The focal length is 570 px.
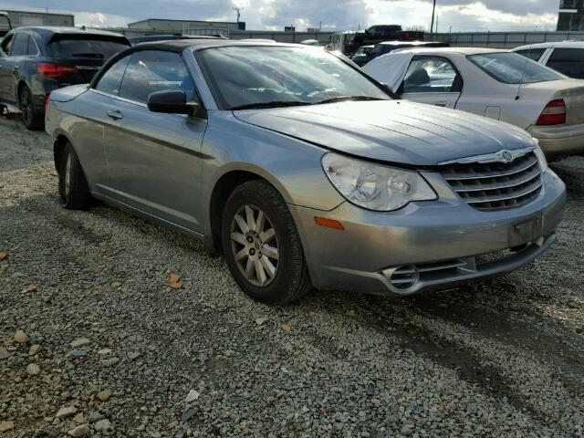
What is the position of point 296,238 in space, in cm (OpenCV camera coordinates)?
(2, 11, 312)

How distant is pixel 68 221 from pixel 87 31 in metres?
5.96

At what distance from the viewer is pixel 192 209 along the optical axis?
3.82 metres

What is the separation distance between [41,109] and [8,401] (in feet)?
27.3

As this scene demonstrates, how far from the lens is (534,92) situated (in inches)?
242

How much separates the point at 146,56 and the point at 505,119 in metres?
3.90

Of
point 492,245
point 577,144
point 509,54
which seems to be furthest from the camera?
point 509,54

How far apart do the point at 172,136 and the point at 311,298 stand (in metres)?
1.45

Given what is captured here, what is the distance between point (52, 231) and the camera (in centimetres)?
482

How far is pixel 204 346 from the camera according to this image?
9.86ft

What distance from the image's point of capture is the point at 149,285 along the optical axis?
379 centimetres

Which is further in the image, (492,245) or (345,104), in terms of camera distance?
(345,104)

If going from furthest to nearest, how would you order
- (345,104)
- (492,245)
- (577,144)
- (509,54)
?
(509,54), (577,144), (345,104), (492,245)

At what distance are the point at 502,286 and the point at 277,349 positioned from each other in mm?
1659

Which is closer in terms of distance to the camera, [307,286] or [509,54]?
[307,286]

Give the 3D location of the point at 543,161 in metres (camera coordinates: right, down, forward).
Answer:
(1.63, -0.37, 3.70)

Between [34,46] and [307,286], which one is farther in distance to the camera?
[34,46]

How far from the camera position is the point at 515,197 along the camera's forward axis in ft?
10.3

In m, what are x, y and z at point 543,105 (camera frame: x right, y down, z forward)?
(2.64, -1.19, 6.01)

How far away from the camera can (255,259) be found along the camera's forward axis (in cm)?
344

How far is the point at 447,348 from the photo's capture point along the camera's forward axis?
117 inches

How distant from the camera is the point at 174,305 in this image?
3496mm

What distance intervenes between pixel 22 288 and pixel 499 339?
291cm
